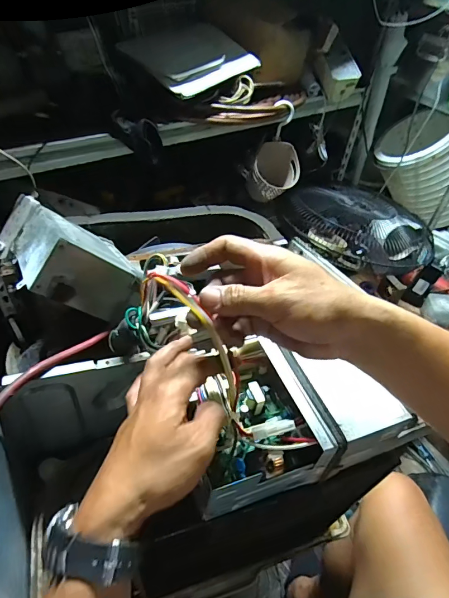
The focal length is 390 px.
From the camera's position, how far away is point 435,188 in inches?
51.84

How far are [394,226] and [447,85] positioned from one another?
447mm

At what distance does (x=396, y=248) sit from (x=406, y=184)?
30.5 centimetres

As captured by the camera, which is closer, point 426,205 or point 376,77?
point 376,77

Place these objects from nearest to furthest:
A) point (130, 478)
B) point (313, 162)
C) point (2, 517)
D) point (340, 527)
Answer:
point (130, 478) → point (2, 517) → point (340, 527) → point (313, 162)

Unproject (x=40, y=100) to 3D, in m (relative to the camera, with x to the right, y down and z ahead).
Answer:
(-0.378, -0.408, 0.792)

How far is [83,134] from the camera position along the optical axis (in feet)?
2.657

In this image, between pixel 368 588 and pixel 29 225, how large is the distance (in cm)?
73.1

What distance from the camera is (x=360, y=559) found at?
2.019ft

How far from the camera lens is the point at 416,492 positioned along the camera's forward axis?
622 millimetres

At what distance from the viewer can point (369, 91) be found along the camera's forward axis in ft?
3.987

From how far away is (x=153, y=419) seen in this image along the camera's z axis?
28.2cm

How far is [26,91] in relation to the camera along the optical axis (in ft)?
2.512

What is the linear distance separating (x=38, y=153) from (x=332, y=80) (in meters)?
0.810

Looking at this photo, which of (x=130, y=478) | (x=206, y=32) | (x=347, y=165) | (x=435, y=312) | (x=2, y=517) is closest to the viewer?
(x=130, y=478)

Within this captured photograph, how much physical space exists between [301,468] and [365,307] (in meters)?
0.173

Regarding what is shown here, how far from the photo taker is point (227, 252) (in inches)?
12.73

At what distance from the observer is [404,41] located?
110.4cm

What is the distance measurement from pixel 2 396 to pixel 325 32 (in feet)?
3.721

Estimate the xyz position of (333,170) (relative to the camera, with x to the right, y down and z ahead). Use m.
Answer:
(0.412, -0.489, 1.464)

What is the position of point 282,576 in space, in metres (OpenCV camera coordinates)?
(0.145, 0.699, 0.969)

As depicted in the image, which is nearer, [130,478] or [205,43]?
[130,478]

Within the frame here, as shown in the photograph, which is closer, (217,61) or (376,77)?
(217,61)
